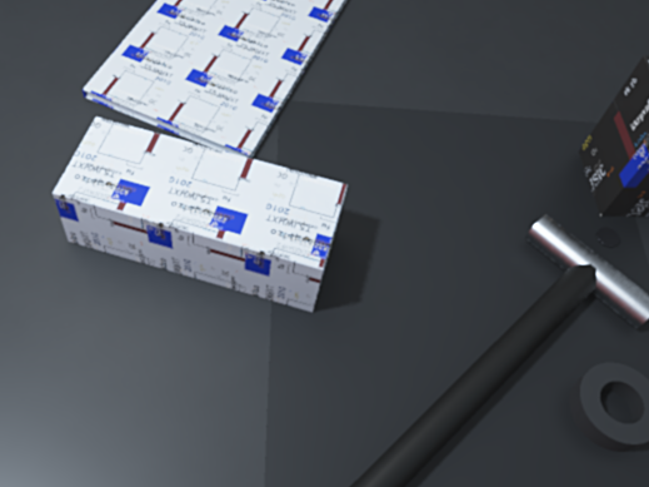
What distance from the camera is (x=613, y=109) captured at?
62.6 centimetres

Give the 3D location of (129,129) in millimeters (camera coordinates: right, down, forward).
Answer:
(-153, -89, 547)

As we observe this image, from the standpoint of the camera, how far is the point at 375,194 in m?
0.630

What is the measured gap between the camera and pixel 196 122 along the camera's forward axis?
0.635 m

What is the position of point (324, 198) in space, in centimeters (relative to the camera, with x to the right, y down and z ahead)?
(-0.1, -3.4, 53.6)

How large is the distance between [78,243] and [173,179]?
10.5 cm

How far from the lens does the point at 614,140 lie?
0.625 m

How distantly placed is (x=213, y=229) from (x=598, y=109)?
16.74 inches

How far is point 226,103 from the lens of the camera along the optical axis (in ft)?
2.138

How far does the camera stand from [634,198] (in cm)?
62.7

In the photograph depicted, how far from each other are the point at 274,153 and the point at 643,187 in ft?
1.025

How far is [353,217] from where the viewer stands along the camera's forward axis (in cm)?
61.5

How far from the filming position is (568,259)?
0.595 meters

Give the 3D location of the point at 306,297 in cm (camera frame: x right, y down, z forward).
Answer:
(-1.4, 4.1, 54.4)

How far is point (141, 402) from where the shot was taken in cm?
50.8
